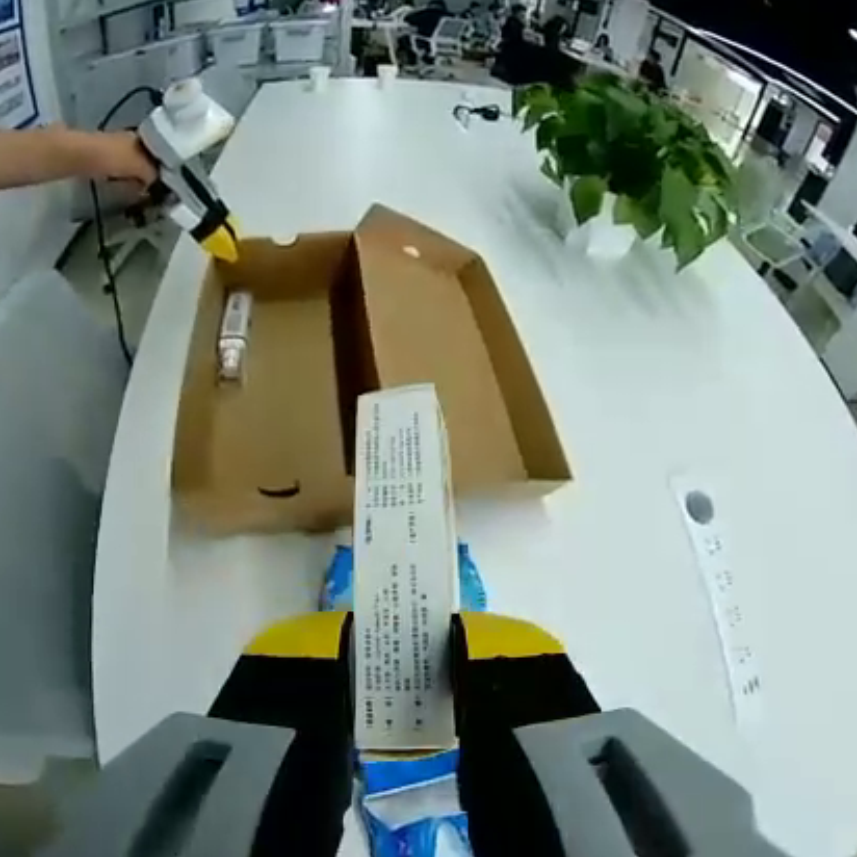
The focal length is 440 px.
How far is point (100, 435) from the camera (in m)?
0.380
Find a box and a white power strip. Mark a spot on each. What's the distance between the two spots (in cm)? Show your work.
Box: pixel (404, 496), depth ≈ 12.9 cm
White power strip: pixel (699, 510), depth ≈ 38.6 cm
Gap across the image ≈ 32.6 cm
Depth gap = 38.6 - 12.9 = 25.7 cm
Straight-line distance = √(gap across the image² + depth gap²) = √(32.6² + 25.7²) = 41.5 cm
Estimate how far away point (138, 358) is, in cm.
43.0
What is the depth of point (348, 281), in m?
0.462
